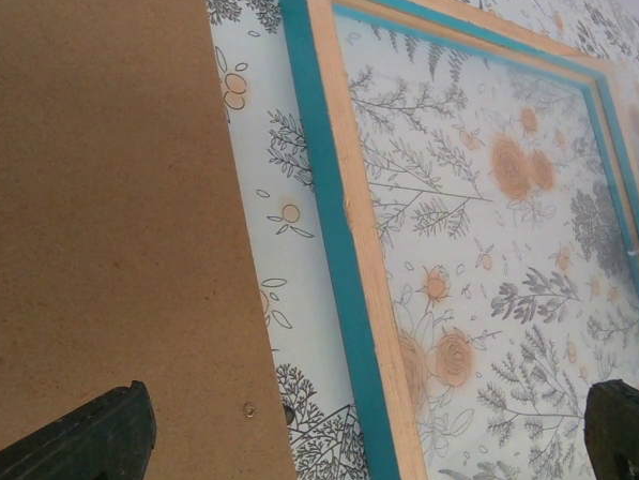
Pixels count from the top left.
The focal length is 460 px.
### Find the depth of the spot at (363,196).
I'd say 7.9 inches.

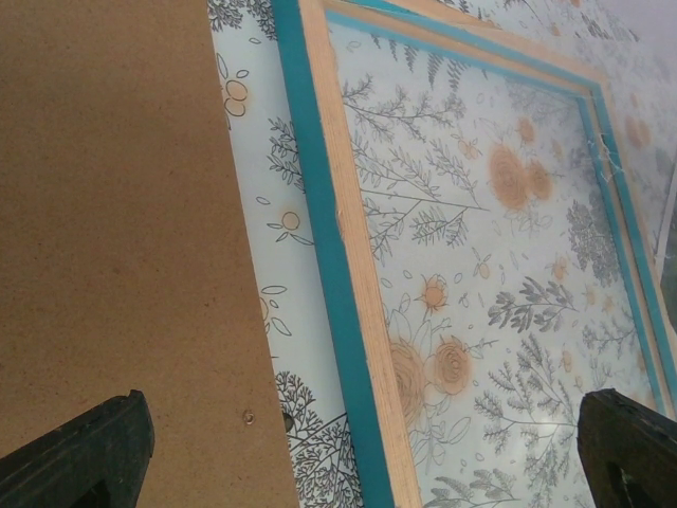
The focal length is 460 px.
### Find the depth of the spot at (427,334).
I'd say 9.1 inches.

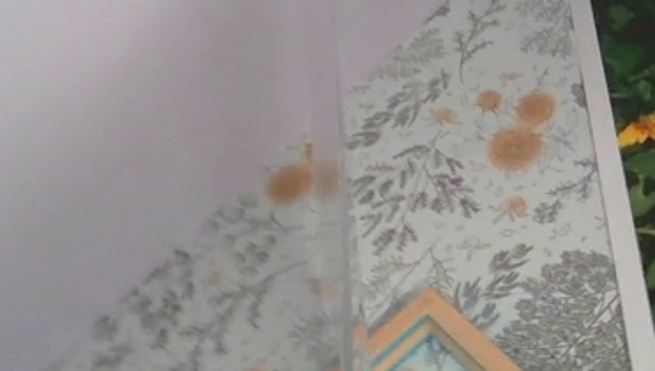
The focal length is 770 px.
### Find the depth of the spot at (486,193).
I'd say 22.0 inches.

